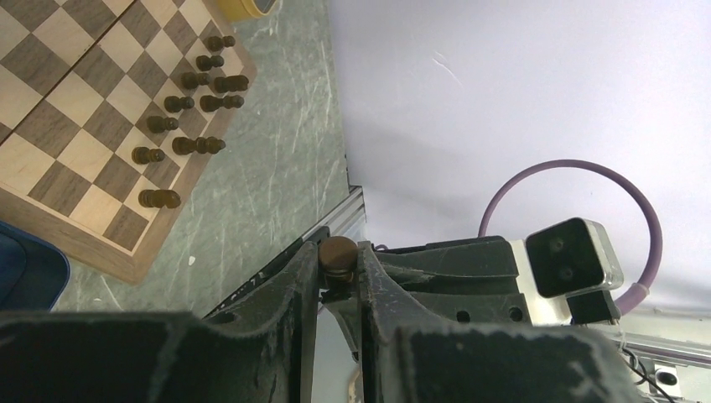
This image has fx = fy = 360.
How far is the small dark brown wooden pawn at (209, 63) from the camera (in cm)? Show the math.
Actual span ≈ 2.9 cm
Endpoints: (196, 63), (223, 63)
Span in pixels = 223 − 196 = 27 px
Distance from the camera = focal length × actual span ÷ span in pixels = 360 × 2.9 ÷ 27 = 38.7 cm
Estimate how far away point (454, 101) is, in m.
0.700
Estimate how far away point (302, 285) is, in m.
0.105
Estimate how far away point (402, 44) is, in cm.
69.8
